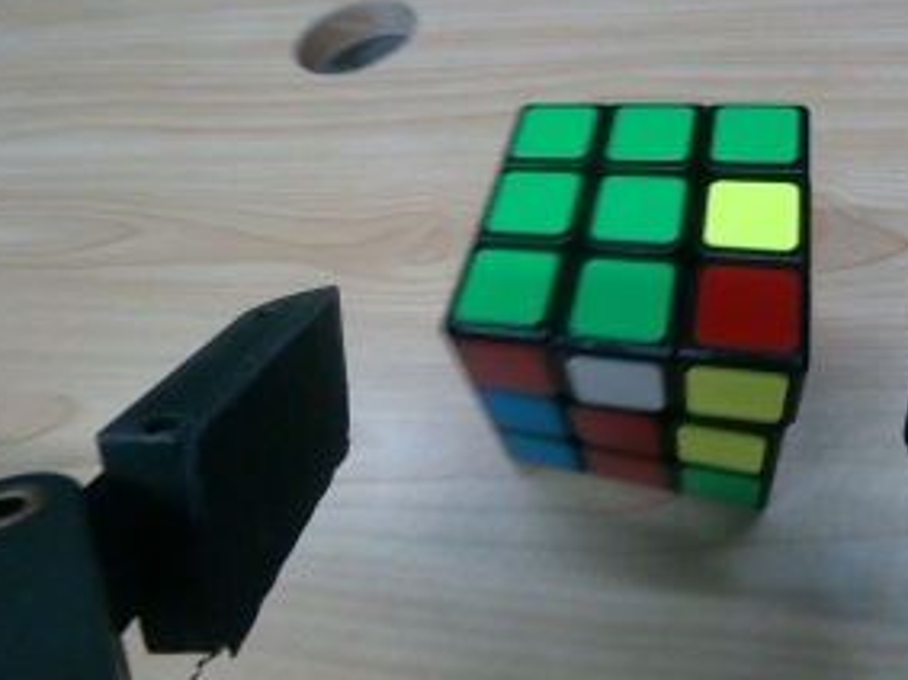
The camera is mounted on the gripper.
**narrower than 0.088 m, the cube? Write 1 for yes and 0 for no.**
1

**Compute the depth of the cube in camera coordinates. I need it in meters. Round it. Number only.**
0.11

